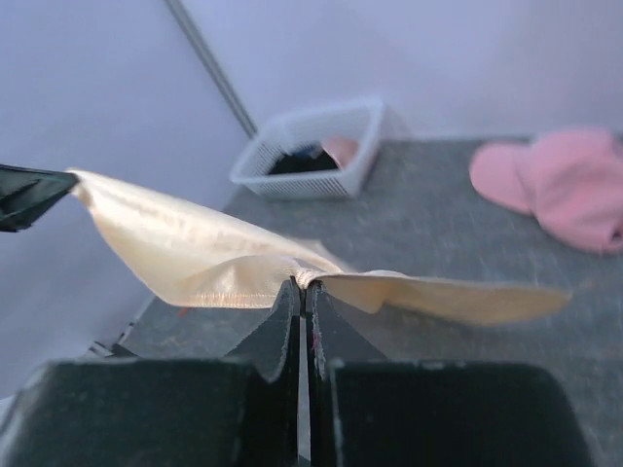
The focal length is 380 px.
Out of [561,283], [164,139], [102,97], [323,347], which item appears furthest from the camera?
[164,139]

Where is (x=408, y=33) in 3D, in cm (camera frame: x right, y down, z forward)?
(19.1, -39.0, 73.2)

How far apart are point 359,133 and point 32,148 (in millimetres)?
711

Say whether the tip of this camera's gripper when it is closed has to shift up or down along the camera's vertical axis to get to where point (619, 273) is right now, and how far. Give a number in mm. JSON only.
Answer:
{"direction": "down", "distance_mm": 33}

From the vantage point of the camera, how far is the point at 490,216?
66.9 cm

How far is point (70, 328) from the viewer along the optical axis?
2.817 ft

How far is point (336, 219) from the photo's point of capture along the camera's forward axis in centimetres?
83.2

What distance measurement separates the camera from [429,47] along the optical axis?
0.731 m

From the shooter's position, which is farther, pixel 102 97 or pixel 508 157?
pixel 102 97

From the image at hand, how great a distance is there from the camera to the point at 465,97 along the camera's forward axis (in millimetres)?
774

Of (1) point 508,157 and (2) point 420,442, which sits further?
(1) point 508,157

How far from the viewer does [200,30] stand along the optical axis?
0.982 meters

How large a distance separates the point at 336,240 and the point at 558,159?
0.408 metres

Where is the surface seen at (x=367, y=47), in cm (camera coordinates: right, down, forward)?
(12.2, -39.5, 79.7)

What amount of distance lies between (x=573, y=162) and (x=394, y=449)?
647 mm

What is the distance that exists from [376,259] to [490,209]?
22.1 centimetres

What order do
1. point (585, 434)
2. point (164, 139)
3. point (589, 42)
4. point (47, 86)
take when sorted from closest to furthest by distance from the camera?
point (585, 434) < point (589, 42) < point (47, 86) < point (164, 139)

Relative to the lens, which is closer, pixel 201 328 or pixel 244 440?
pixel 244 440

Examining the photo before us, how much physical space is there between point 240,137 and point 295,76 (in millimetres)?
296

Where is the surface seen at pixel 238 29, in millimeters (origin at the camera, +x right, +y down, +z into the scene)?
(-175, -502, 925)

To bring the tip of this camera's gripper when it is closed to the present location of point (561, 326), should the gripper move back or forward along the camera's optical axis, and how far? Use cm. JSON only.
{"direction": "forward", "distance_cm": 35.5}

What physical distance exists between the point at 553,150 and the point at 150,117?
2.840ft

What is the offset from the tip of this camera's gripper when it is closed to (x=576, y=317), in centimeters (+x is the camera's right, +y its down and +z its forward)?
(35.9, 9.0, 35.4)

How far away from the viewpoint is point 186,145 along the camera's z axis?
102.6cm

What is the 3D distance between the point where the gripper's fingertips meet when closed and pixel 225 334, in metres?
0.642

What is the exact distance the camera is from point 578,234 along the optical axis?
0.549m

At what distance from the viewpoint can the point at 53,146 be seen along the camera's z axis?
0.788m
